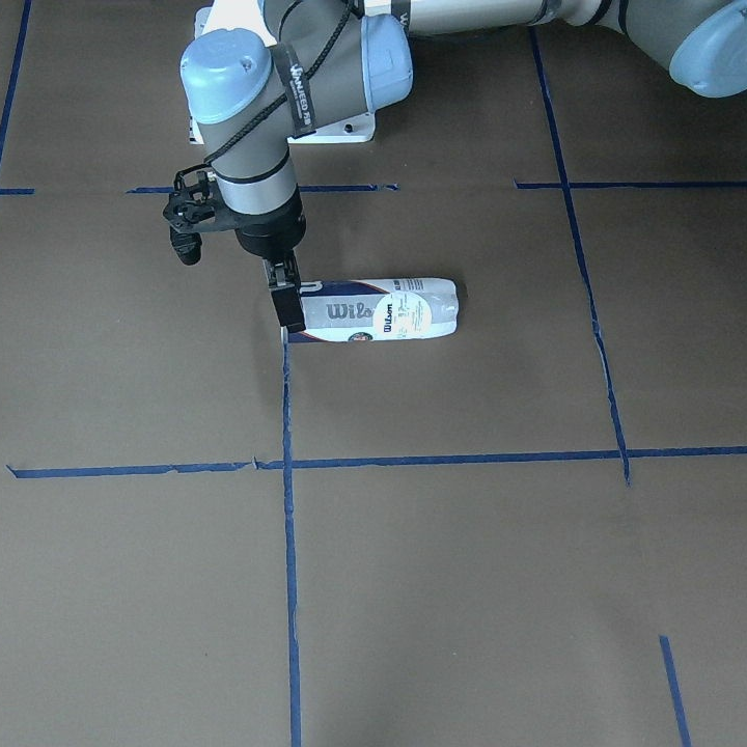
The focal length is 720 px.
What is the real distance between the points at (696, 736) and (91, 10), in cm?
126.1
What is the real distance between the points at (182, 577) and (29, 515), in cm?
18.6
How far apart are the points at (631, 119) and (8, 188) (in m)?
0.900
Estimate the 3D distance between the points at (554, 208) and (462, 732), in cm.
68.6
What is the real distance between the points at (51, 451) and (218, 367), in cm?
21.5
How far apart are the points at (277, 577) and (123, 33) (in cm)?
85.3
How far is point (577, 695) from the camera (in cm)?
74.9
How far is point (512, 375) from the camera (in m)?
0.890
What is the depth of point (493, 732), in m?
0.727
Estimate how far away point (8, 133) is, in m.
1.011
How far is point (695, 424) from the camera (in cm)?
87.9
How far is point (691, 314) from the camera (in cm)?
94.0
